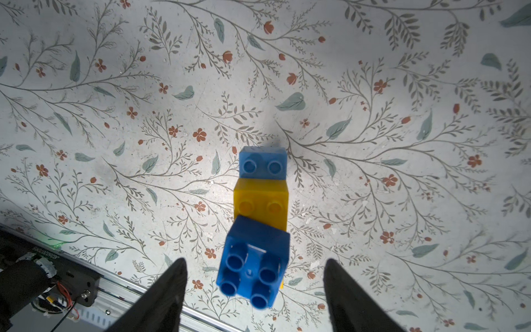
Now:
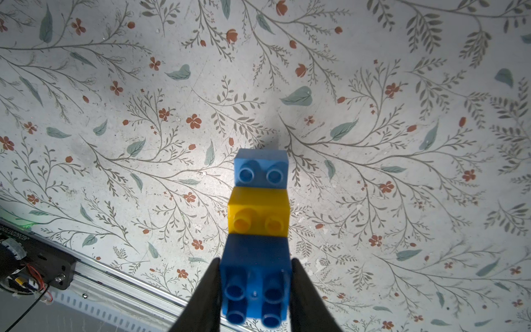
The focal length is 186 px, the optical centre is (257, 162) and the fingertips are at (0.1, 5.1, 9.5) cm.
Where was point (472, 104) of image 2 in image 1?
[463, 90]
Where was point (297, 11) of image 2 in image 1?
[283, 28]
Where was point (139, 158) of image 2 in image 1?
[153, 174]
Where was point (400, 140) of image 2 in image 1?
[396, 133]
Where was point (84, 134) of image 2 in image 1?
[106, 156]
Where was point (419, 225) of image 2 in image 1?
[431, 217]
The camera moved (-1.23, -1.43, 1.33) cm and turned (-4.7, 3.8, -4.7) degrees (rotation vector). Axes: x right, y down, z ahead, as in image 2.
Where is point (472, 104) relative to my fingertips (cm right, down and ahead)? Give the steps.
Same point in image 1: (463, 90)
Lens distortion: small
With the camera's turn undone = (463, 90) rotated by (4.7, -3.8, 4.7) degrees = (448, 94)
Disparity in x = 448 - 472 = -24 px
Pixels from centre = 448 - 257 = 191 px
Depth = (focal length · move right - pixels from centre · move ahead) / disparity = (186 · (-1.23) - 191 · 1.33) / (-24) = (-228.78 - 254.03) / (-24) = -482.81 / (-24) = 20.1 cm
Right of the camera ≈ 23.4 cm
Down from the camera ≈ -5.9 cm
From the fingertips = (right, down, depth) - fingertips = (23.4, -5.9, 20.1) - (0.1, 5.1, 9.5) = (23.3, -11.0, 10.6) cm
If I closed now, would that point be between the fingertips? no
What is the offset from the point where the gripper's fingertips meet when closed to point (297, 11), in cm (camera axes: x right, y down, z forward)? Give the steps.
Same point in image 1: (283, 28)
Lens distortion: small, but non-square pixels can throw off triangulation
Estimated depth ≈ 17.8 cm
Right of the camera ≈ 3.9 cm
Down from the camera ≈ -13.5 cm
From the fingertips = (right, down, depth) - fingertips = (3.9, -13.5, 17.8) - (0.1, 5.1, 9.5) = (3.8, -18.6, 8.3) cm
If I closed now, would that point be between the fingertips? no
